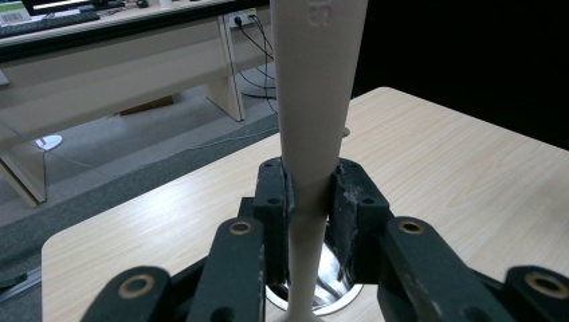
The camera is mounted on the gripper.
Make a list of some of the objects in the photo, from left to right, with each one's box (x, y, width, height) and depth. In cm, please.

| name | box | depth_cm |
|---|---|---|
| black keyboard | [0, 12, 101, 27] | 115.6 |
| white desk | [0, 0, 264, 207] | 117.0 |
| white desk | [42, 89, 527, 233] | 44.8 |
| power outlet | [228, 8, 28, 20] | 149.1 |
| silver metal bowl | [266, 241, 96, 74] | 33.9 |

